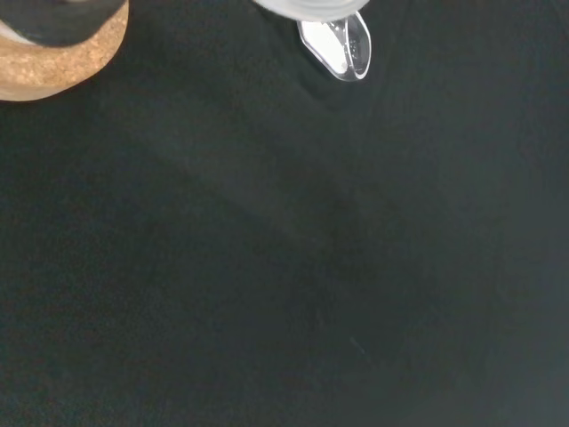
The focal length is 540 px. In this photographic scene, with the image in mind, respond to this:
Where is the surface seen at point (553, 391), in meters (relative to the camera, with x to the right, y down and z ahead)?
(0.286, 0.191, 0.589)

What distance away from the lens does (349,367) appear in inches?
13.88

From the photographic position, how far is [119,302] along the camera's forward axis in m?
0.243

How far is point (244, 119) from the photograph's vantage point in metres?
0.294

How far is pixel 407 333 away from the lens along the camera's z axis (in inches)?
15.71

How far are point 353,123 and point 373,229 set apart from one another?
74 millimetres

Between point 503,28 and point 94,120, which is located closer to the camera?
point 94,120

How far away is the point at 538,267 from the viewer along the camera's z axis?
1.853 ft

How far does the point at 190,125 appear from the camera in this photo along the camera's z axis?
0.270m

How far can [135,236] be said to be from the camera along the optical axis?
248 mm

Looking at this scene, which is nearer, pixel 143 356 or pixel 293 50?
pixel 143 356

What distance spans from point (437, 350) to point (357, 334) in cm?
10.2

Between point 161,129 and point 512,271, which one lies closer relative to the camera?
point 161,129

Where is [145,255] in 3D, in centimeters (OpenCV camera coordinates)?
(-6.5, 1.9, 25.2)

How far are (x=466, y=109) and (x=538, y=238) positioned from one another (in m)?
0.186

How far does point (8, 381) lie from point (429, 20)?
374 millimetres

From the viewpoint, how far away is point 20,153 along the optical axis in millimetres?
215

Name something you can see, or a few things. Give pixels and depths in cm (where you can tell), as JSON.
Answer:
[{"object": "spoon", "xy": [339, 46], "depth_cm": 33.3}, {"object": "cork ring", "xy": [53, 53]}]
